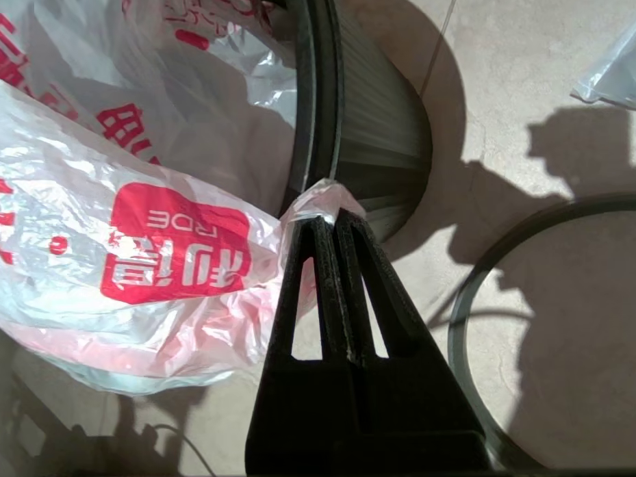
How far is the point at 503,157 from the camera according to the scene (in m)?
0.377

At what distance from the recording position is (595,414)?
362 millimetres

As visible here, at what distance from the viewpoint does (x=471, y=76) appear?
38.1 cm

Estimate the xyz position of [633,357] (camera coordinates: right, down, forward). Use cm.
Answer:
(23.9, 9.1, 34.6)

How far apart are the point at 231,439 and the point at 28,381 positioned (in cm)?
44.6

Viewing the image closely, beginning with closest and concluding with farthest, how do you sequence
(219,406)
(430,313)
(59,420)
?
(430,313) → (219,406) → (59,420)

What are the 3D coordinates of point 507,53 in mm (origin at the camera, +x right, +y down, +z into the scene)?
(153, -150, 366)

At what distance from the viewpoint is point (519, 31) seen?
0.360 metres

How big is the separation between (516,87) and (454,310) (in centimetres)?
19.5

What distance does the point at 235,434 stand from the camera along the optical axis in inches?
21.19

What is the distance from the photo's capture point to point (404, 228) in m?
0.424

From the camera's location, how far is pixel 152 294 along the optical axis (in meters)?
0.157

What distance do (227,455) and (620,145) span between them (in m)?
0.525

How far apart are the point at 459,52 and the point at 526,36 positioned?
2.01 inches

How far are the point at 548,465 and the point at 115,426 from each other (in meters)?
0.566

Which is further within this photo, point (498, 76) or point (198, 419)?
point (198, 419)

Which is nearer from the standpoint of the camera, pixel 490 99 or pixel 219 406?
pixel 490 99

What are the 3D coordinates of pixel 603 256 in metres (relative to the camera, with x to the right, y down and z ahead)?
(0.218, 0.014, 0.350)

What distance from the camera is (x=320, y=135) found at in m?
0.189

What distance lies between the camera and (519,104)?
0.366 m

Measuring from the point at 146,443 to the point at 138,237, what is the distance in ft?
1.896

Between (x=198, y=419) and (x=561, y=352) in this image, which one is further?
(x=198, y=419)

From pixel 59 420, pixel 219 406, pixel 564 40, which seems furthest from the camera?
pixel 59 420
